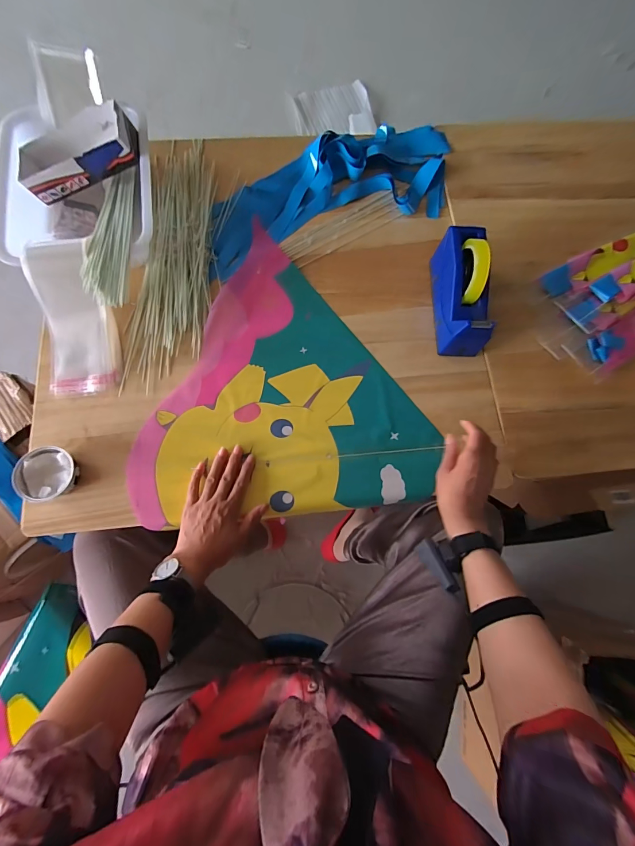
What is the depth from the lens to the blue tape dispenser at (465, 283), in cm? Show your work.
Edges: (458, 226), (464, 356)
Physical size parallel to the image plane: about 22.5 cm
Apparent size = sqrt((464 - 458)^2 + (356 - 226)^2) = 130 px
Focal length: about 370 px
Depth = focal length * physical size / apparent size = 370 * 22.5 / 130 = 64.0 cm
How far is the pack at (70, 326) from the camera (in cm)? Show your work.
Edges: (55, 241), (92, 393)
Physical size parallel to the image plane: about 25.5 cm
Apparent size = sqrt((92 - 55)^2 + (393 - 241)^2) = 156 px
Depth = focal length * physical size / apparent size = 370 * 25.5 / 156 = 60.5 cm
